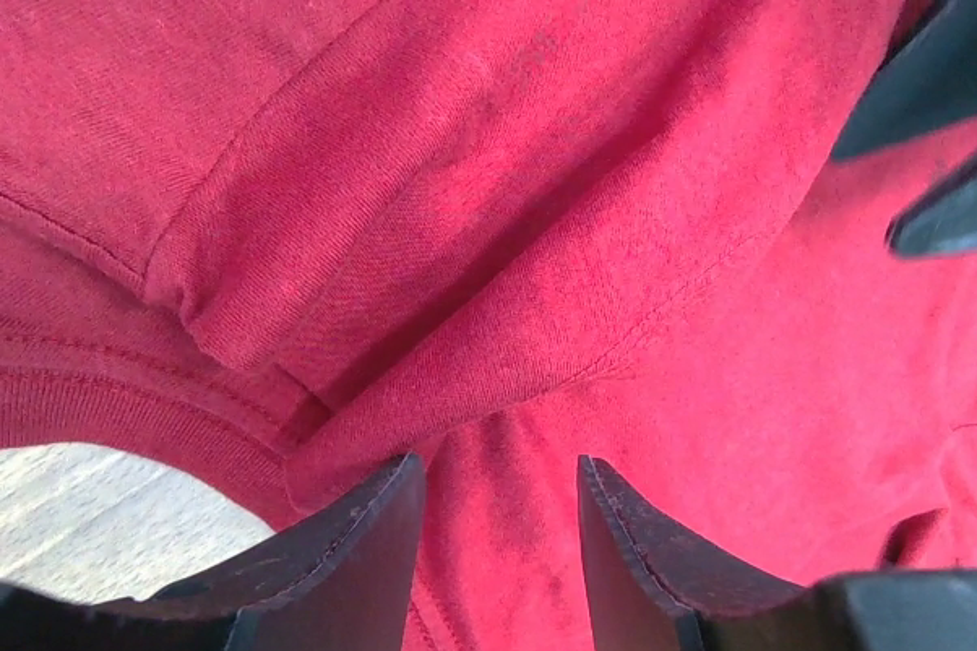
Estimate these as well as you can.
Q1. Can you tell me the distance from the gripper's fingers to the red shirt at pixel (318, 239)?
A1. 2.5 in.

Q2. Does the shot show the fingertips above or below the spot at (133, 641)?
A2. Above.

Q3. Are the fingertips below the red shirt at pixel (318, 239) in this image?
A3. Yes.

